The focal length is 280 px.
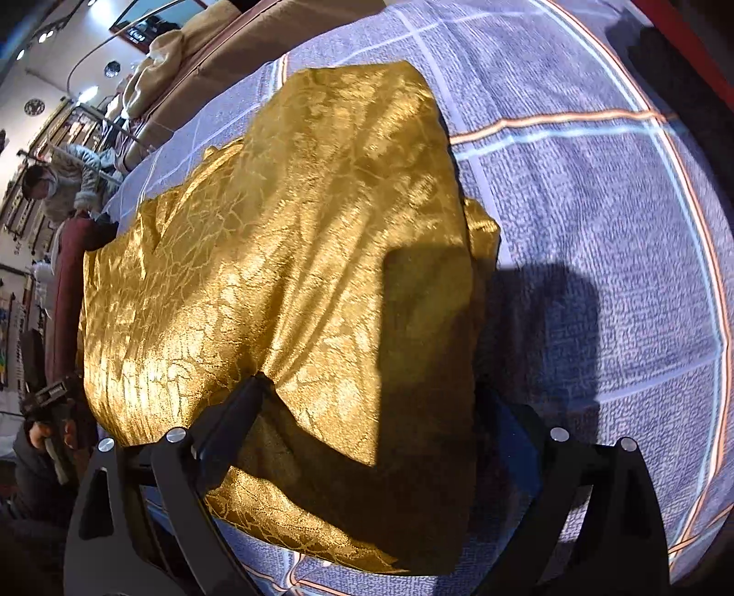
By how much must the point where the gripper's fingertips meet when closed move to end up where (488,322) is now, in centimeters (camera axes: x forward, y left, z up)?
(0.0, -5.9, 2.4)

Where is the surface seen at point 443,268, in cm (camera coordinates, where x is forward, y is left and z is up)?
(9.6, -2.7, 1.0)

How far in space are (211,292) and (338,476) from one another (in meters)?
0.090

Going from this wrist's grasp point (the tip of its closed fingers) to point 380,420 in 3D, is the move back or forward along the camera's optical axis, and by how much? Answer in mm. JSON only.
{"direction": "back", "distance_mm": 40}

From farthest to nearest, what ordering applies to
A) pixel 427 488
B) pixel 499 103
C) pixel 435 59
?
1. pixel 435 59
2. pixel 499 103
3. pixel 427 488

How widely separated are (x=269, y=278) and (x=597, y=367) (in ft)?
0.510

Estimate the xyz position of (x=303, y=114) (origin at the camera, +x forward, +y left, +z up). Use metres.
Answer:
(0.122, 0.033, 0.095)

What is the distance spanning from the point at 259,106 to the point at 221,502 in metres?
0.350

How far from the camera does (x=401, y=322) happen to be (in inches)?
3.70

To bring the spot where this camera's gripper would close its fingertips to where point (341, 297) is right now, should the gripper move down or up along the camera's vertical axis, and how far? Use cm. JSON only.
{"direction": "up", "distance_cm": 3.6}

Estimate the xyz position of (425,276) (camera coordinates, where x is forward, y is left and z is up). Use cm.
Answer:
(9.5, -2.0, 0.7)

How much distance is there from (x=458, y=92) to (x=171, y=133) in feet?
3.793

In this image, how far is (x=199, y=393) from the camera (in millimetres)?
102

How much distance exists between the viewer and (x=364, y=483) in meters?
0.085

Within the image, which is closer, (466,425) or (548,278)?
(466,425)

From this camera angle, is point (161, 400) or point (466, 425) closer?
point (466, 425)

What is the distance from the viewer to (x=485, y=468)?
11.3 centimetres

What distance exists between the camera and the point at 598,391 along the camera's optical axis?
9.7 cm

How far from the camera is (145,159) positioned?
1.342 ft

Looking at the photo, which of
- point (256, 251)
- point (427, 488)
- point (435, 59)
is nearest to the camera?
point (427, 488)

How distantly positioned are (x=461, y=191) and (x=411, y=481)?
14.3 centimetres

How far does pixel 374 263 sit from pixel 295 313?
35mm

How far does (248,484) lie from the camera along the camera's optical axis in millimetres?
93

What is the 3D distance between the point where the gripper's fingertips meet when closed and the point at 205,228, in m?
0.114

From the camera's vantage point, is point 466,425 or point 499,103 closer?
point 466,425

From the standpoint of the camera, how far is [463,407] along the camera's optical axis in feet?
0.299

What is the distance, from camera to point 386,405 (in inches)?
3.54
